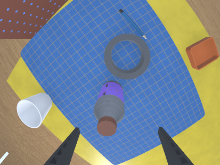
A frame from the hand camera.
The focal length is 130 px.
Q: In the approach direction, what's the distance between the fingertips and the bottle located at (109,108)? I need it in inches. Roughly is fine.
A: 3 in.
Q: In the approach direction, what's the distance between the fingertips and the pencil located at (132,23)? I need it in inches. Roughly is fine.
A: 8 in.
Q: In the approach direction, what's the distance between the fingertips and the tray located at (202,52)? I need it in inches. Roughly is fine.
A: 8 in.
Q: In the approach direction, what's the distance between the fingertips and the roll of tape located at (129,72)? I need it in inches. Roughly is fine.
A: 7 in.
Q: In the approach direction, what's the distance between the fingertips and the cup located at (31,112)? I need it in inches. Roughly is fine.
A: 7 in.
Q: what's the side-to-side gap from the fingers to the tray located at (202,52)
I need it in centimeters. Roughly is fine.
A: Right: 24 cm.
